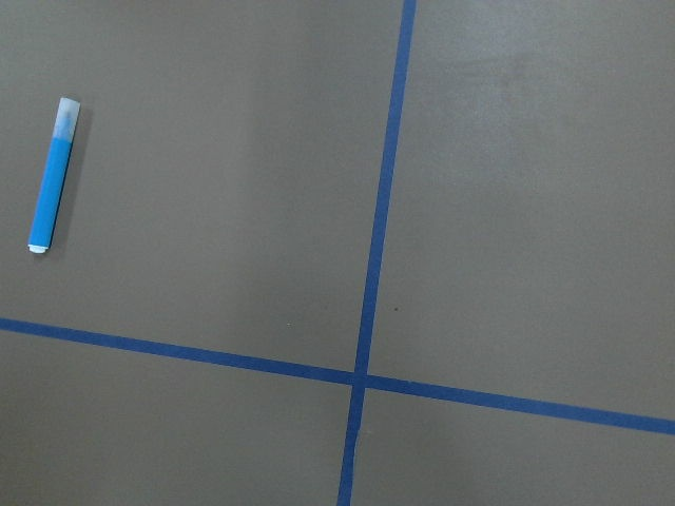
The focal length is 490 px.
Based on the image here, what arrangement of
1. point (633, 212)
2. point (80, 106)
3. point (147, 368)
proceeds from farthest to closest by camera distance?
point (80, 106) → point (147, 368) → point (633, 212)

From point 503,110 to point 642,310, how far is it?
17.8 cm

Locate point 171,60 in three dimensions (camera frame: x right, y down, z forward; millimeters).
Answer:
(-142, -163, 415)

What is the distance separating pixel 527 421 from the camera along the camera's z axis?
0.354m

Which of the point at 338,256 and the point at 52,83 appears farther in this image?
the point at 52,83

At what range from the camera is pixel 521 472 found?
352mm

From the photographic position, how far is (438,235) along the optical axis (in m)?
0.373

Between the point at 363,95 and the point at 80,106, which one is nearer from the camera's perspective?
the point at 363,95

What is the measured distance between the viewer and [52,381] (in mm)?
408

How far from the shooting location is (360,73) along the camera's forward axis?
39.1 centimetres

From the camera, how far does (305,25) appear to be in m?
0.401

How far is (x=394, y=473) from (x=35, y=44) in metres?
0.478

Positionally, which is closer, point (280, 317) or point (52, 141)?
point (280, 317)

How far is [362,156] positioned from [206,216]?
0.137 m

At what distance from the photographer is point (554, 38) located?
37.2 cm

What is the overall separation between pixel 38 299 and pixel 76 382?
0.257 feet

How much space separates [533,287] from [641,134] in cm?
13.8

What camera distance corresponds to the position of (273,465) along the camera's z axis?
0.377 meters

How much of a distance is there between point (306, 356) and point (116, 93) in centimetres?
27.8

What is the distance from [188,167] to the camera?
1.331ft

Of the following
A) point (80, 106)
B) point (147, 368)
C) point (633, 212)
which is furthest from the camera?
point (80, 106)

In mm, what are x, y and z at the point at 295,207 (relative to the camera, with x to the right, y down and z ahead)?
(-34, -35, 390)

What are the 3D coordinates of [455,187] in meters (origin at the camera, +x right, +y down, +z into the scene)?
(0.090, -0.049, 0.374)
